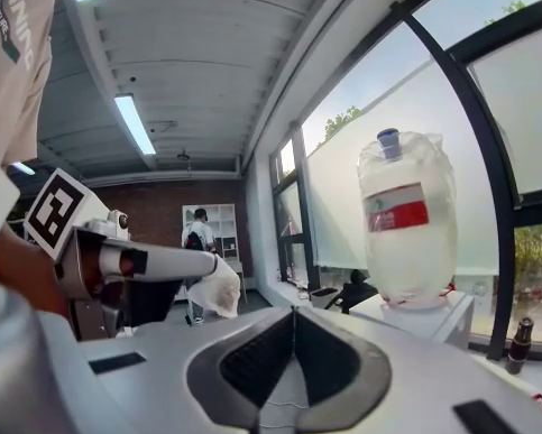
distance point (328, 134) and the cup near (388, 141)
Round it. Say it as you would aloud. one hundred forty-one centimetres
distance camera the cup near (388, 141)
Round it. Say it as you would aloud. thirty-five centimetres
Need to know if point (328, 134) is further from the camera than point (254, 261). no
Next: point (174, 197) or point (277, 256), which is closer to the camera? point (277, 256)
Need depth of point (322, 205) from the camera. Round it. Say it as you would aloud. one hundred seventy-two centimetres
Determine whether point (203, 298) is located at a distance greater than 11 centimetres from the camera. yes
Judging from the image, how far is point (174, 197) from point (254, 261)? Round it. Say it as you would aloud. two hundred twelve centimetres
